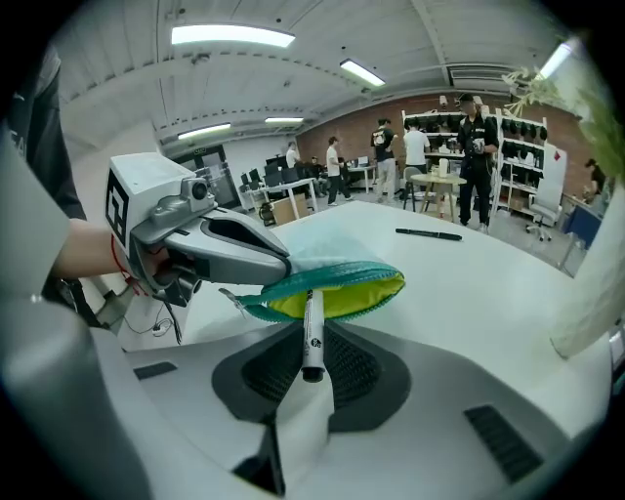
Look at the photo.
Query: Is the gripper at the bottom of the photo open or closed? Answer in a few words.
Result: Closed on an object
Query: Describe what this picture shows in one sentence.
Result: A white-barrelled pen is held at the opening of a green pouch with a yellow lining, above a white table in a workshop-like room with several people in the background.
Query: the white-barrelled pen at pixel (311, 336) vs the black pen at pixel (430, 234), which is further away
Result: the black pen
Query: distance between the black pen at pixel (430, 234) and point (442, 322)? In cm, please.
Result: around 20.7 centimetres
Query: Is point (395, 264) further away from the camera than point (345, 121)?
Result: no
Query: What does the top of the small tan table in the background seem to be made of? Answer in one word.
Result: Wood
